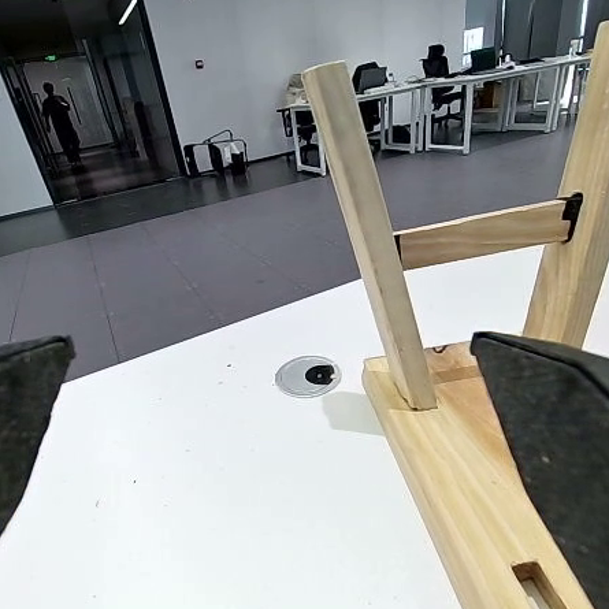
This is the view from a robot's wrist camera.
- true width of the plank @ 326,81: 27 mm
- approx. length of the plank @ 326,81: 218 mm
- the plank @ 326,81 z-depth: 210 mm
